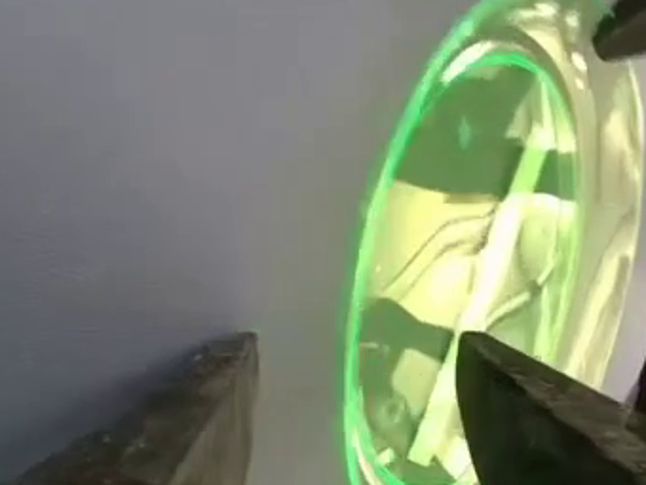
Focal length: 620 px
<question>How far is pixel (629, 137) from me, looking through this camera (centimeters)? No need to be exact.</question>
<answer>Approx. 22cm</answer>
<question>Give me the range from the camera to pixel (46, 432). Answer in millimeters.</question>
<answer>Approx. 72mm</answer>
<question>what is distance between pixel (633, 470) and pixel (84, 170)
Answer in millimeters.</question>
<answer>Approx. 67mm</answer>
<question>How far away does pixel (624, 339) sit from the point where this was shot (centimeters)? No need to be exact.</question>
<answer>Approx. 27cm</answer>
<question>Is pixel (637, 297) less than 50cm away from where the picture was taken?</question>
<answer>Yes</answer>
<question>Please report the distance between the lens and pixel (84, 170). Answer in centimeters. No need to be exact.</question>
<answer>Approx. 7cm</answer>
